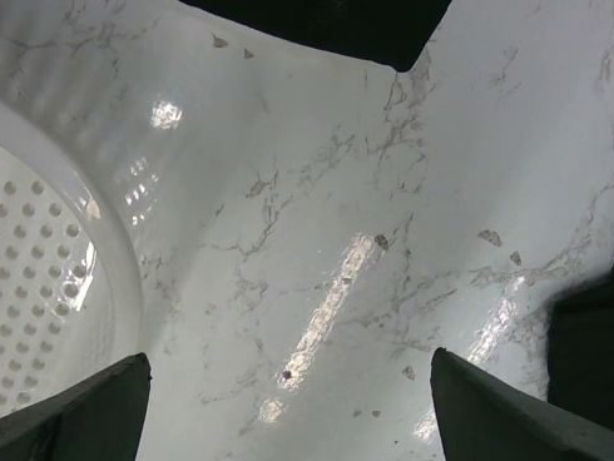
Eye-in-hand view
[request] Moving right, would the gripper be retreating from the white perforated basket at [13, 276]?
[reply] Yes.
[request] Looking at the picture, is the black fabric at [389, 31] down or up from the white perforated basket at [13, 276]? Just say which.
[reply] Up.
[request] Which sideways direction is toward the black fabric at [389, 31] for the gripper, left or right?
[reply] Right.
